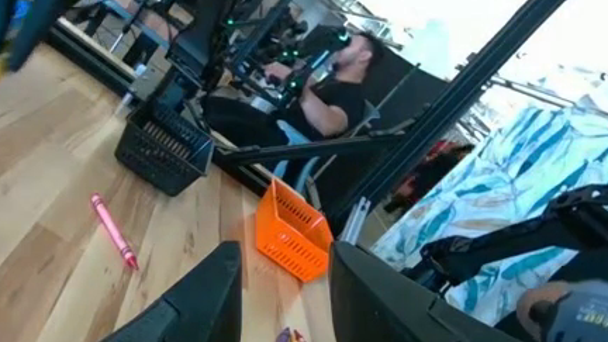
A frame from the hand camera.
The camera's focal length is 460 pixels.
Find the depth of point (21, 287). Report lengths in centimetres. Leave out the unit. 28.0
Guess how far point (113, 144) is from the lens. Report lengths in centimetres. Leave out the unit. 54.3
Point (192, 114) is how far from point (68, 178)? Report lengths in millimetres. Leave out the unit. 325
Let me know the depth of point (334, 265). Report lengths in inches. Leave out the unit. 3.8
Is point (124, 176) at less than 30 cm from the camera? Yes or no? No.
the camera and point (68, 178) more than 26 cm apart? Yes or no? Yes.
